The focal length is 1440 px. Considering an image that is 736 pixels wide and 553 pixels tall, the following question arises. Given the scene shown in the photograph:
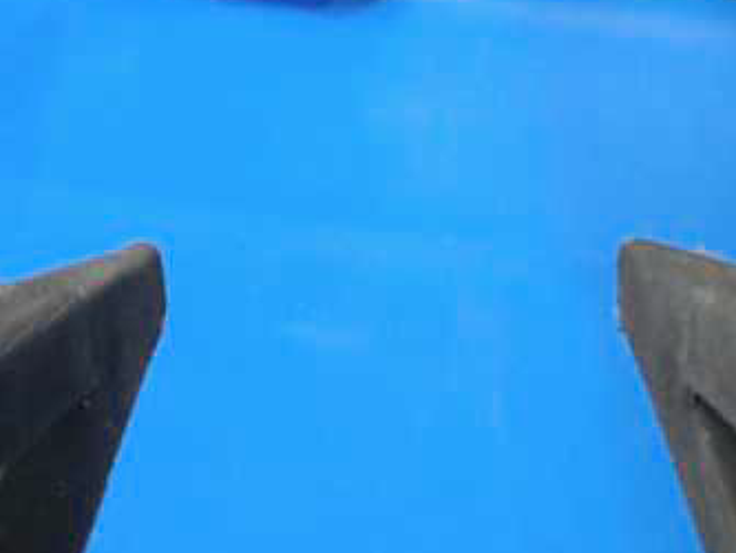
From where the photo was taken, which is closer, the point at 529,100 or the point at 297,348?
the point at 297,348

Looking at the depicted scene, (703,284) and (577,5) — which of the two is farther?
(577,5)

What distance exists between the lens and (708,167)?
656 millimetres

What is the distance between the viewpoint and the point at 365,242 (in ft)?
1.909

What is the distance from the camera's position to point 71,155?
23.14 inches

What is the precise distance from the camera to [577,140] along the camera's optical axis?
65.6 centimetres

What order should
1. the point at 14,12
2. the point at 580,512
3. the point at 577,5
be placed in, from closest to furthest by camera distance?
the point at 580,512
the point at 14,12
the point at 577,5

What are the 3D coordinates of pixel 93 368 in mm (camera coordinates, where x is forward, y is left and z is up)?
(136, 25, -9)

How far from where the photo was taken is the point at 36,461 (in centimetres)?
13.2

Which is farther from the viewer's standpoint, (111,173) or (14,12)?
(14,12)

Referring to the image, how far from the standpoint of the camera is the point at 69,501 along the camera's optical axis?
0.132 m

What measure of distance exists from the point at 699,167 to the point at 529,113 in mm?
82

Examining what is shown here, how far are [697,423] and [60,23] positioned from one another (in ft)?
1.862

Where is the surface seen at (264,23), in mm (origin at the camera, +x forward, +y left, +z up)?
(690, 50, 122)

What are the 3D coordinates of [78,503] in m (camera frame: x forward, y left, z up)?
(0.134, 0.026, -0.021)

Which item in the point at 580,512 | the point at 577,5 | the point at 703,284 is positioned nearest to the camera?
the point at 703,284

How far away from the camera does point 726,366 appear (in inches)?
4.83

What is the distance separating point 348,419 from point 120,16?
261 mm

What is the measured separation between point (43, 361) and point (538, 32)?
24.41 inches

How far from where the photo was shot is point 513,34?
28.02 inches

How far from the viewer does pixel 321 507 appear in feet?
1.563

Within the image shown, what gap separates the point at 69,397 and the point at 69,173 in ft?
1.517

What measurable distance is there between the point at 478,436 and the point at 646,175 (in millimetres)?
187
